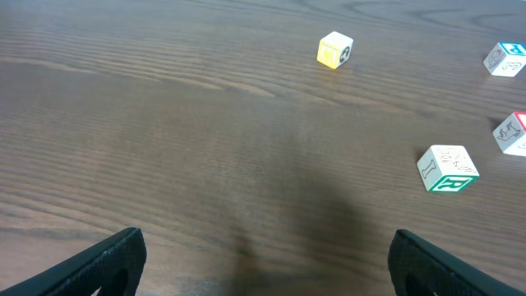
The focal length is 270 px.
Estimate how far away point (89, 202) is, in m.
0.22
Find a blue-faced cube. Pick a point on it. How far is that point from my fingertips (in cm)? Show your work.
Where the fingertips would meet: pixel (262, 243), depth ~ 9.5 cm
Blue-faced cube: pixel (505, 61), depth ~ 32.8 cm
Ahead = object depth - fingertip depth = 32.8 - 9.5 = 23.3 cm
Right of the fingertips ~ 29.9 cm
Down from the fingertips ~ -14.2 cm
Total distance = sqrt(ahead**2 + right**2 + down**2) = sqrt(23.3**2 + 29.9**2 + (-14.2)**2) = 40.5 cm
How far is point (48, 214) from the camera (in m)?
0.21
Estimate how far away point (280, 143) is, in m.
0.27
